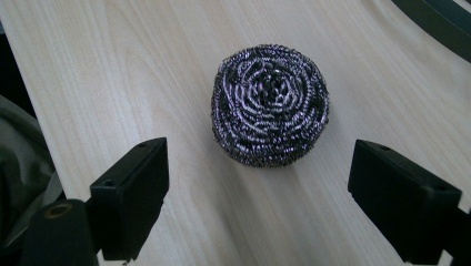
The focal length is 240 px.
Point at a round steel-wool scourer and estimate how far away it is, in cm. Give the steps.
Position in the image: (270, 103)
Edges: (269, 44), (269, 166)
Span in the image = 166 - 44 = 122 px
Actual span ~ 5.9 cm
Distance = focal length * actual span / span in the image = 240 * 5.9 / 122 = 11.6 cm
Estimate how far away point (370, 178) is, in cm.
8.3
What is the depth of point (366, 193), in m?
0.086
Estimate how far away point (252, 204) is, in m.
0.138
